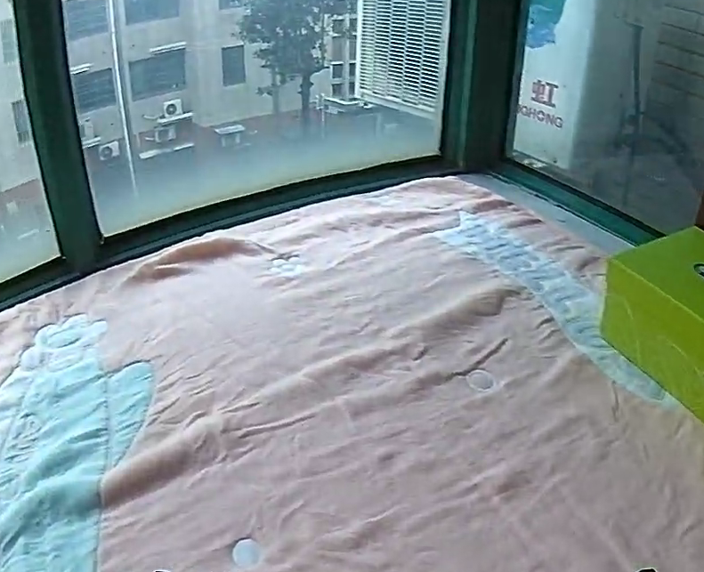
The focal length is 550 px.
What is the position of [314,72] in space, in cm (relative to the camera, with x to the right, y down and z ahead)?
(-5.7, -30.9, 74.4)

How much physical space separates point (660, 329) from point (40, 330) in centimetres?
61.5

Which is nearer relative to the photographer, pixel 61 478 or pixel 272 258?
pixel 61 478

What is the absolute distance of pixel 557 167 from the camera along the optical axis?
1066mm

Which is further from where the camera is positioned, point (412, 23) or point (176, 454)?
point (412, 23)

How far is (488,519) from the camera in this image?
31.5 centimetres

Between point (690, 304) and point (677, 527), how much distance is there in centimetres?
18.0

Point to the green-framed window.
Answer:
[259,68]

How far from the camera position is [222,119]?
0.707m

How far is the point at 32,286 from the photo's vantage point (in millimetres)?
615

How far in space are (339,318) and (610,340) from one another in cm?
25.8

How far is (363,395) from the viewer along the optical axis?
1.389 feet

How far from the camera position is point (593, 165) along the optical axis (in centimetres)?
105.8

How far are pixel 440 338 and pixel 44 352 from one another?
396 mm

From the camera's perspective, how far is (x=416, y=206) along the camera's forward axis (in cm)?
75.4

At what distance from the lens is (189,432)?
391 mm

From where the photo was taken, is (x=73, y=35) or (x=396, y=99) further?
(x=396, y=99)

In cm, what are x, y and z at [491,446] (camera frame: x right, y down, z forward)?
(10.0, 11.3, 37.1)
